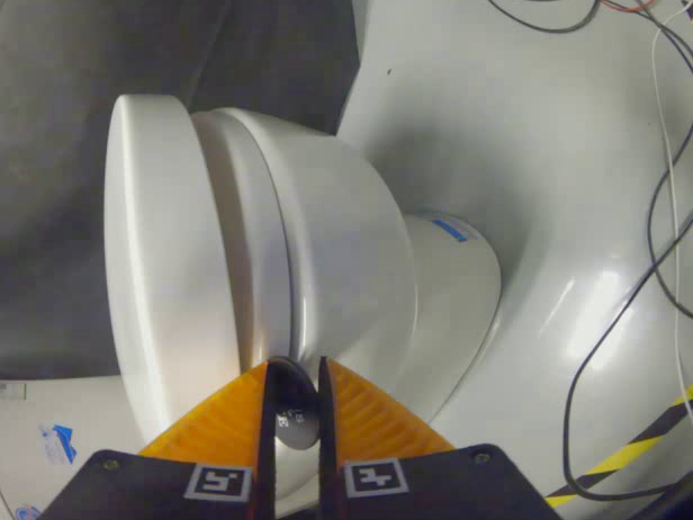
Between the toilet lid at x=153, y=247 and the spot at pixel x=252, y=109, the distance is 54.9 cm.
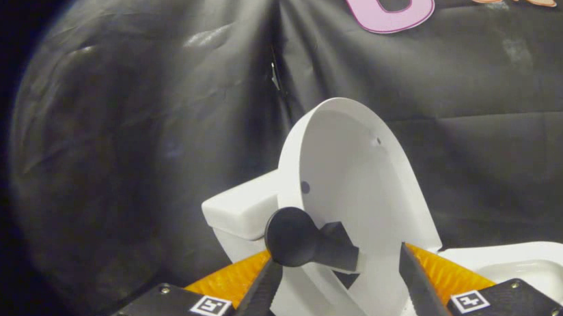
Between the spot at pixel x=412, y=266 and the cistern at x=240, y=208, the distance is 14.4 cm.
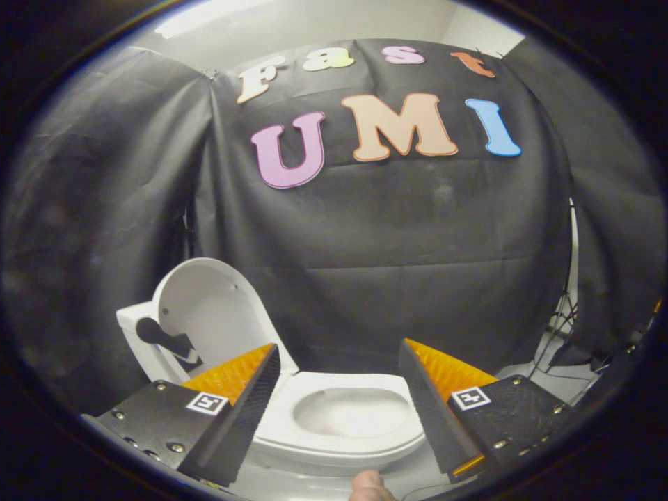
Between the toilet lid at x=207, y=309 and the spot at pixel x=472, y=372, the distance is 47.9 cm.
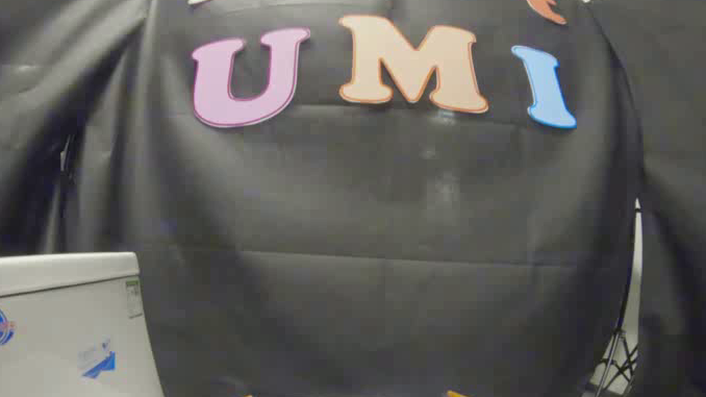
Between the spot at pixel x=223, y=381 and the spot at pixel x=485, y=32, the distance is 124.8 cm.
